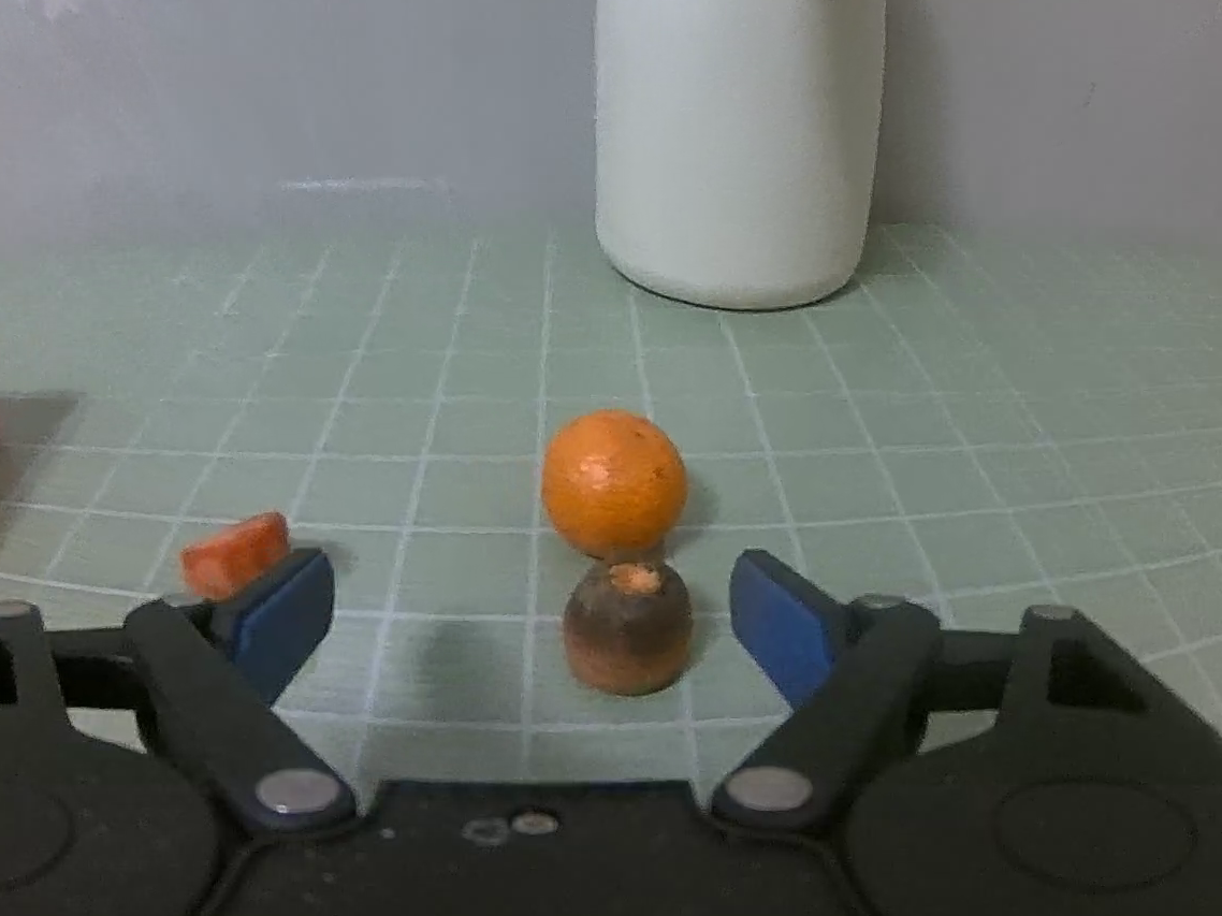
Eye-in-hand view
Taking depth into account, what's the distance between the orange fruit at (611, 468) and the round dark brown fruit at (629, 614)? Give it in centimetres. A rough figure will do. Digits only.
4
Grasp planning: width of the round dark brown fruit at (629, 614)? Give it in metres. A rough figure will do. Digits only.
0.03
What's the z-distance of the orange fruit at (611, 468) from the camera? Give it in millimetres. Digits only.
193
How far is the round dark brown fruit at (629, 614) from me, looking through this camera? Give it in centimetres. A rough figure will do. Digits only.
16
